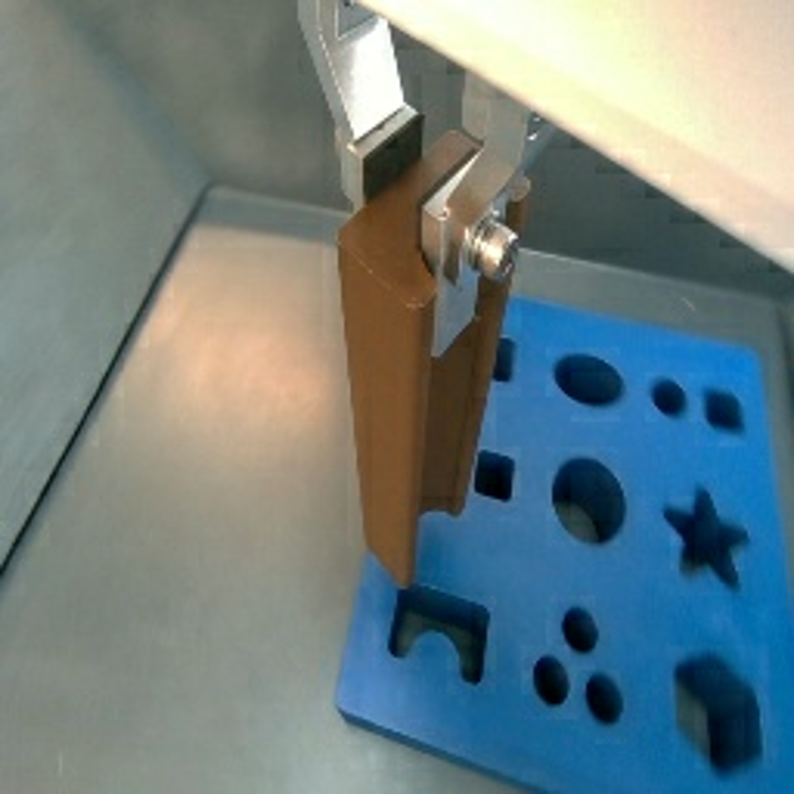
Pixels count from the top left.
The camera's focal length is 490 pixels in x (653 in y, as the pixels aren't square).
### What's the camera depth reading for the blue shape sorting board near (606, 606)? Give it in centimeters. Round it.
The image puts the blue shape sorting board near (606, 606) at a depth of 26 cm.

